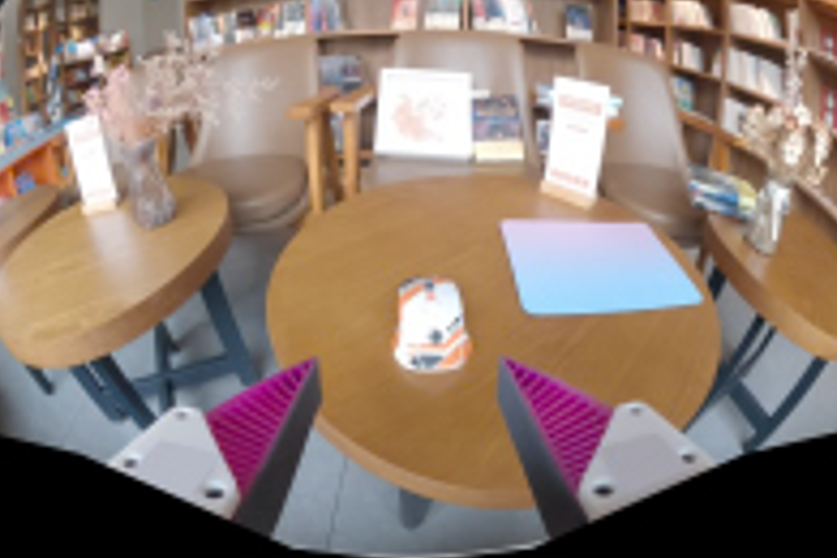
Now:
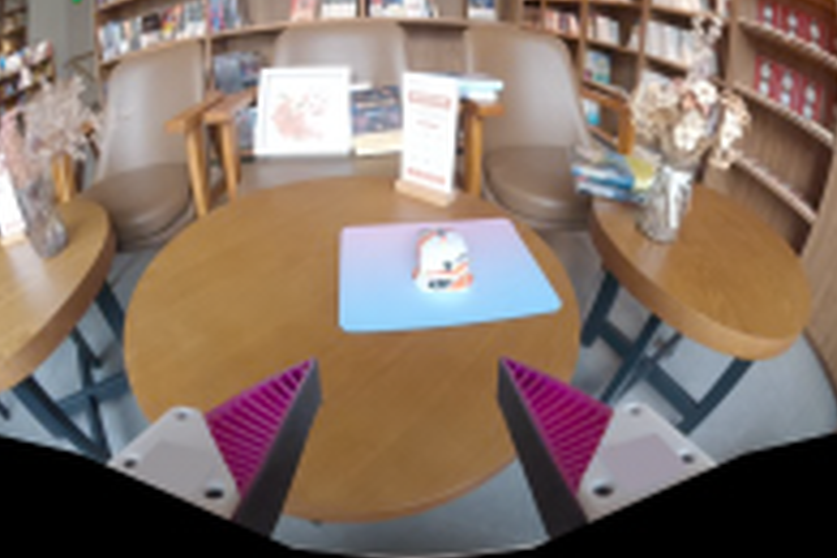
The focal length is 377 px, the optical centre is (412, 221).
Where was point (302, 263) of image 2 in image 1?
[468, 250]
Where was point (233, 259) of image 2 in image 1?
[392, 241]
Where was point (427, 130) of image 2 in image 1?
[576, 134]
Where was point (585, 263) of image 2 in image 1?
hidden
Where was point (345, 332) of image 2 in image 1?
[530, 315]
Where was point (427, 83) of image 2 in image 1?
[575, 88]
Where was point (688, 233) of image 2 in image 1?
[783, 247]
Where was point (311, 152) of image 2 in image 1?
[430, 154]
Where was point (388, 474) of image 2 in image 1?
hidden
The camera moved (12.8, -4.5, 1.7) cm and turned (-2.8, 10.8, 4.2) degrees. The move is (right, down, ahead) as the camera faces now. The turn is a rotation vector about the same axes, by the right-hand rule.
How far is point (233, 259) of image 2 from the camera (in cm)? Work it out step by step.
Match in image 1: (392, 241)
Lens distortion: too large to triangulate
Estimated depth ≈ 48.6 cm
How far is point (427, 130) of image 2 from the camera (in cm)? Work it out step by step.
Match in image 1: (576, 134)
Lens distortion: too large to triangulate
Estimated depth ≈ 60.3 cm
